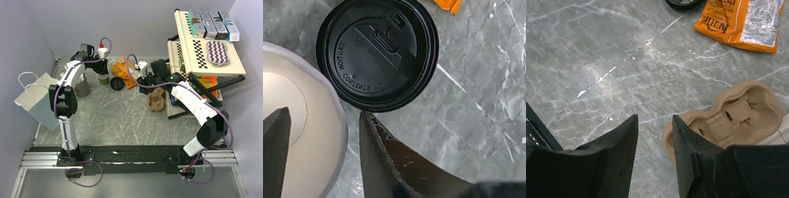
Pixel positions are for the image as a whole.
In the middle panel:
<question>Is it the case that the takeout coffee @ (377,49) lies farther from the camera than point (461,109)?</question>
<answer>No.</answer>
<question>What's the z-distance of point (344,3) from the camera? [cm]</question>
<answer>24.1 cm.</answer>
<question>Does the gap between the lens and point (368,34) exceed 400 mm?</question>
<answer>No.</answer>
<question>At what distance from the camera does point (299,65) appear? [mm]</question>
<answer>141 mm.</answer>
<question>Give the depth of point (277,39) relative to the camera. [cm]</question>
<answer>27.0 cm.</answer>
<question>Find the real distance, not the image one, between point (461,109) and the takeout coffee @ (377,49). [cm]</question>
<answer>10.6 cm.</answer>
